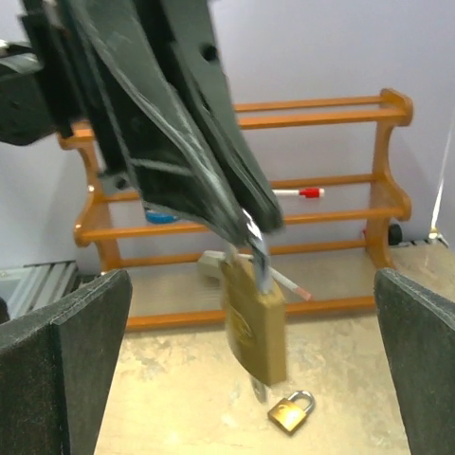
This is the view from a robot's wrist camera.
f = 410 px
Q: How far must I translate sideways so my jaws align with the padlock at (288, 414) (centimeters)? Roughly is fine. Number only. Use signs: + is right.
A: 4
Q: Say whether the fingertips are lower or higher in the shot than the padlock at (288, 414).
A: higher
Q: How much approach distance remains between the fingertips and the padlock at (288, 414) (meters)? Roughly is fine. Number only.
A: 0.06
